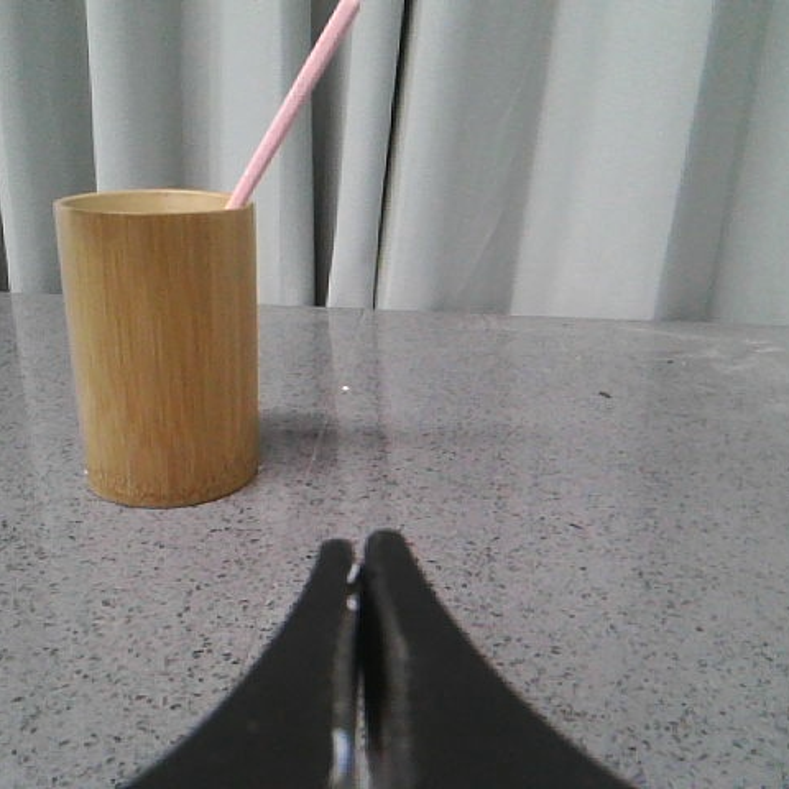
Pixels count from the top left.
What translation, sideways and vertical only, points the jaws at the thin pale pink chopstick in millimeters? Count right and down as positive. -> -22, -73
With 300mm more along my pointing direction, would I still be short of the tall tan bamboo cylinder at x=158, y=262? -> no
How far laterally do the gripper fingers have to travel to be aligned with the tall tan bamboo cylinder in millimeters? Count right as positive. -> -83
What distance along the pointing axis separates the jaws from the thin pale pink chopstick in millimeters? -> 248
